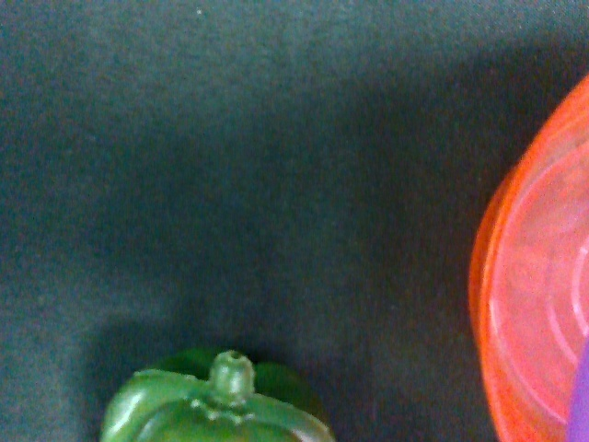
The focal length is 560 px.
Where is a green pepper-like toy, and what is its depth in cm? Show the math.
Pixel: (217, 406)
Endpoints: (114, 395), (316, 395)
Apparent size = 316 - 114 = 202 px
Physical size ≈ 4.4 cm
Distance = focal length · physical size / apparent size = 560 · 4.4 / 202 = 12.2 cm
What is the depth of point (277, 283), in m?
0.147
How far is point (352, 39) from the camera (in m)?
0.146
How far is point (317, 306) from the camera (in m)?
0.147
